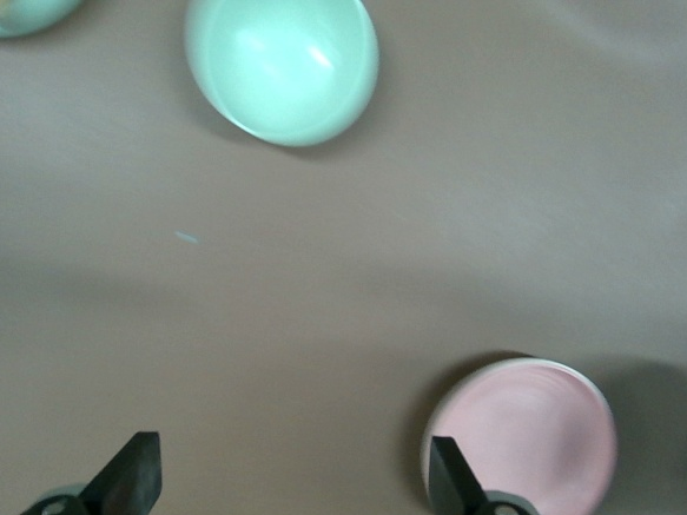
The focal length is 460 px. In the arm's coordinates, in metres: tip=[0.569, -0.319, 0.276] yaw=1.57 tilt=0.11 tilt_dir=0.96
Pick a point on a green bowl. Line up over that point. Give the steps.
Green bowl: pixel (282, 65)
Going straight down, the gripper lands at: (286, 309)
Offset right in the picture ≈ 0.004 m
Offset up in the picture ≈ 0.215 m
Picture right, in the arm's axes = (cos(yaw), sin(yaw)) = (cos(1.57), sin(1.57)) = (0.001, 1.000)
Picture up, in the arm's axes = (-sin(yaw), cos(yaw)) = (-1.000, 0.001)
Move = offset right × picture right + offset up × picture up = 0.004 × (0.001, 1.000) + 0.215 × (-1.000, 0.001) = (-0.215, 0.004) m
Target = tip + move = (0.569, -0.319) + (-0.215, 0.004) = (0.354, -0.315) m
Length of the move = √((-0.215)² + 0.004²) = 0.215 m
Already lined up (within 0.02 m)? 0.215 ≥ 0.02, so no
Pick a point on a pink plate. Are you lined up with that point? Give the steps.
Pink plate: pixel (529, 438)
Going straight down, the gripper lands at: (286, 309)
Offset right in the picture ≈ 0.242 m
Offset up in the picture ≈ -0.141 m
Picture right, in the arm's axes = (cos(yaw), sin(yaw)) = (cos(1.57), sin(1.57)) = (0.001, 1.000)
Picture up, in the arm's axes = (-sin(yaw), cos(yaw)) = (-1.000, 0.001)
Move = offset right × picture right + offset up × picture up = 0.242 × (0.001, 1.000) + (-0.141) × (-1.000, 0.001) = (0.141, 0.242) m
Target = tip + move = (0.569, -0.319) + (0.141, 0.242) = (0.710, -0.077) m
Length of the move = √(0.141² + 0.242²) = 0.280 m
Lined up (within 0.02 m)? 0.280 ≥ 0.02, so no
